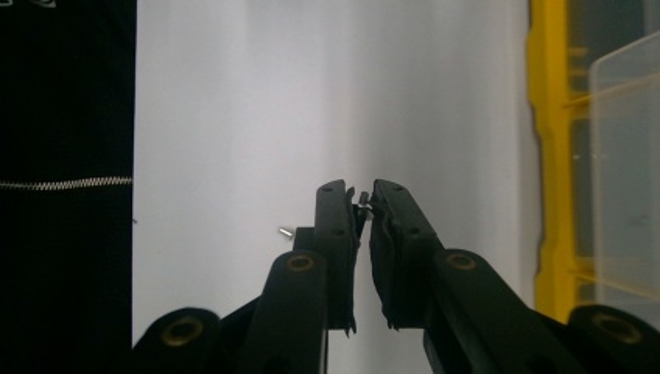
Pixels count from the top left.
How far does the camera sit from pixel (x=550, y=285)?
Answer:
25 cm
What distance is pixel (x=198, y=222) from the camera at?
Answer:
24 cm
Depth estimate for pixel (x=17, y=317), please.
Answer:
24 cm
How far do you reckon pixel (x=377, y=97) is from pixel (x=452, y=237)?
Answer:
12 cm
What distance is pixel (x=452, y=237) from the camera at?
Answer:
26 cm
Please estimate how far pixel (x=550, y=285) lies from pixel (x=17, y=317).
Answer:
38 cm
